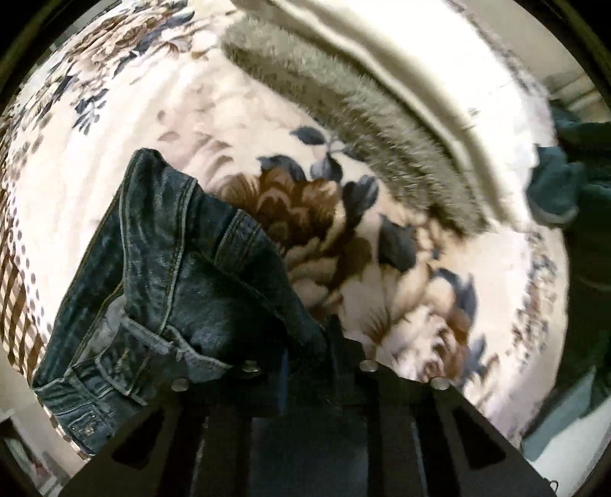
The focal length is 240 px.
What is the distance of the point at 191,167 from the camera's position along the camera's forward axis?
0.199 metres

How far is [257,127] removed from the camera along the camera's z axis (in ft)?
0.699

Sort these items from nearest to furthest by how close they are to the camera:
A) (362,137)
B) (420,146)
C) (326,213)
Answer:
(420,146) → (362,137) → (326,213)

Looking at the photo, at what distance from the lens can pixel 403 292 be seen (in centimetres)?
23.7

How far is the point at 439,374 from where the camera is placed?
9.43 inches

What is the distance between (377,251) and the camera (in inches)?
9.16

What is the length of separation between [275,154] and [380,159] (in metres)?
0.102

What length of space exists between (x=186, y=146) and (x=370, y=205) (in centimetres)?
20.3

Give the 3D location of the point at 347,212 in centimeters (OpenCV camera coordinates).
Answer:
(3.9, -4.7, 22.8)

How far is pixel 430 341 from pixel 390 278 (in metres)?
0.098

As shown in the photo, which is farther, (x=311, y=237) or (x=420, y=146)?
(x=311, y=237)

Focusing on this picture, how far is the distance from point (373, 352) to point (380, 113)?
224 mm

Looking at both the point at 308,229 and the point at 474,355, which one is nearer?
the point at 308,229

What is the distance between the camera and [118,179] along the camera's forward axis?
7.12 inches

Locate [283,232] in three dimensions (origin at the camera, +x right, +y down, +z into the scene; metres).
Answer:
(-0.022, -0.025, 0.214)

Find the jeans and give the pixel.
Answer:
[180,268]

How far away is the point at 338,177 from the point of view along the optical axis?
22.7cm

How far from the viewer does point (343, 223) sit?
0.227 metres
